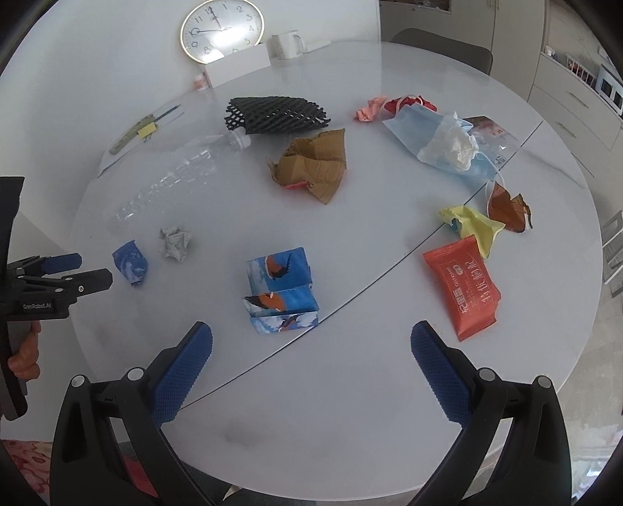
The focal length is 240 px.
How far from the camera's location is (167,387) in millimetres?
65

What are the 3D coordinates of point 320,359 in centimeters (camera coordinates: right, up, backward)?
(0.8, -7.8, -17.2)

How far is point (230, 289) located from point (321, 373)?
4.33 inches

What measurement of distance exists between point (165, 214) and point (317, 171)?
0.21 metres

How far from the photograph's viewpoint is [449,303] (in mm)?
170

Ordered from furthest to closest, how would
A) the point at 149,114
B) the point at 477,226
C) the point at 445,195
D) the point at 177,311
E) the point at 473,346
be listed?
the point at 149,114 > the point at 445,195 > the point at 177,311 > the point at 477,226 > the point at 473,346

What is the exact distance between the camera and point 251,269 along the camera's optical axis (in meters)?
0.19

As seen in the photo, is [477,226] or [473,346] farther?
[477,226]

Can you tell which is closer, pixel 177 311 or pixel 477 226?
pixel 477 226

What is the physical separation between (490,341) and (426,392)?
0.235ft

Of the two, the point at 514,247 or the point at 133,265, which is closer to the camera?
the point at 514,247

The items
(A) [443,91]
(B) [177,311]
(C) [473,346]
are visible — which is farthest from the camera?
(A) [443,91]

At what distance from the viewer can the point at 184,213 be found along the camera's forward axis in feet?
0.89

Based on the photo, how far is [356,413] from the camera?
0.15 meters

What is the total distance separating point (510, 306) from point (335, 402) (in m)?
0.18

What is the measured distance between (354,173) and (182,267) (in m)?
0.22

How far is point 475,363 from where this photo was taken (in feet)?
0.48

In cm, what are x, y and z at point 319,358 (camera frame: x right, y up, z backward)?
(0.7, -7.7, -17.2)

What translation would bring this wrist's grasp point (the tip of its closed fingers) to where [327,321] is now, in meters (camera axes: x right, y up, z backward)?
(0.012, -0.014, -0.057)

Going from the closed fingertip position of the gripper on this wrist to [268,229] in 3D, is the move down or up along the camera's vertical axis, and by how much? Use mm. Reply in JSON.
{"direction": "up", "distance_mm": 64}

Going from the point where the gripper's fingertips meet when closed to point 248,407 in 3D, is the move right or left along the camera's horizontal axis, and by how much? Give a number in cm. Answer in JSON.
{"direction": "left", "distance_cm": 5.0}

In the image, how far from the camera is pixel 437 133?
0.22 m

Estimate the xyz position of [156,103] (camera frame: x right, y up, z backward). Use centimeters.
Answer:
(-48.3, 48.3, -52.3)

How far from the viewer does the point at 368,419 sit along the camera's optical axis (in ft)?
0.47

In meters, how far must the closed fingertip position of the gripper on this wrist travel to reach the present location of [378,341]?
0.07

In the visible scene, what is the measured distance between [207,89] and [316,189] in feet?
1.95

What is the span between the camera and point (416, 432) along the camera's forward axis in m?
0.13
